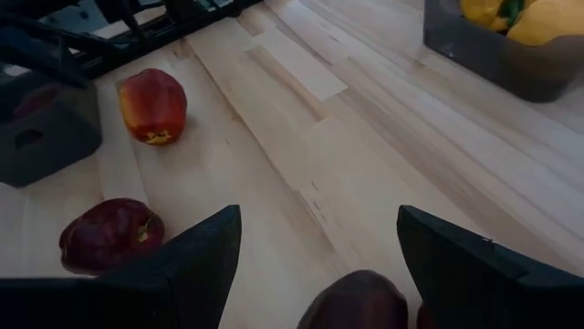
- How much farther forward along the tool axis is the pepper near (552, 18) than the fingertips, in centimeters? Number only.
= 20.8
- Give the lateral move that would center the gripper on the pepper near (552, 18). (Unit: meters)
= right 0.228
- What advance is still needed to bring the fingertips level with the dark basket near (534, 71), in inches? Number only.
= 8.2
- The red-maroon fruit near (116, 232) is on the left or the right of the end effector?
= left
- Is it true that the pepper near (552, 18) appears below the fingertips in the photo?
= no
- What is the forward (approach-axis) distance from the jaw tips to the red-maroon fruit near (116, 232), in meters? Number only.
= 0.112
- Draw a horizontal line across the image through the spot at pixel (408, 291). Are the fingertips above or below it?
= above
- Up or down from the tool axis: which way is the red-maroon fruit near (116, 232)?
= down
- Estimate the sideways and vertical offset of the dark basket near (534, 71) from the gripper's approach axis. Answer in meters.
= right 0.226, up 0.042
